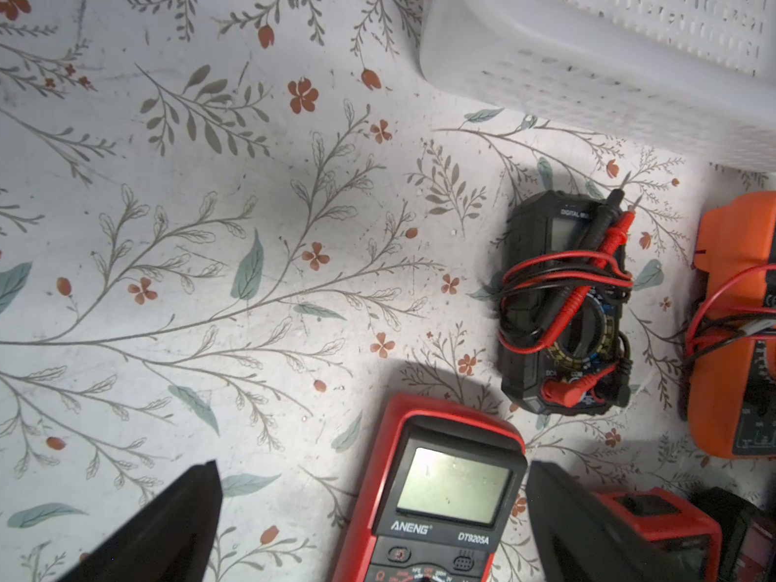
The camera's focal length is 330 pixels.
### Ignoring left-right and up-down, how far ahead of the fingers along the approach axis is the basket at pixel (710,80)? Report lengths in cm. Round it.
6 centimeters

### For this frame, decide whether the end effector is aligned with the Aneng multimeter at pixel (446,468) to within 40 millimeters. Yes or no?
no

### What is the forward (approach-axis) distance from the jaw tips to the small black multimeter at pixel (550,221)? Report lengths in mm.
119 millimeters

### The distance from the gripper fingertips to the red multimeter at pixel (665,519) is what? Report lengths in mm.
248 millimeters

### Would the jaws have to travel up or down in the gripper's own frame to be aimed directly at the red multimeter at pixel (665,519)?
down

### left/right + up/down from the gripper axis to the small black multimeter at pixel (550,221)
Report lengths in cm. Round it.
10 centimeters right; 4 centimeters up

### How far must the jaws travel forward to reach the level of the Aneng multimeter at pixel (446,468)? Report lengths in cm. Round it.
6 centimeters

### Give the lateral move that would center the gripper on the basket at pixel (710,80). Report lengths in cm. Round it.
11 centimeters right

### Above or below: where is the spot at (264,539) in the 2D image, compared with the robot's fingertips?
below

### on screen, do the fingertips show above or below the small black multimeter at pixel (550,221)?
below

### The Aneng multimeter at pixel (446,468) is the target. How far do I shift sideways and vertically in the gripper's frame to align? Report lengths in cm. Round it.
4 centimeters right; 7 centimeters down

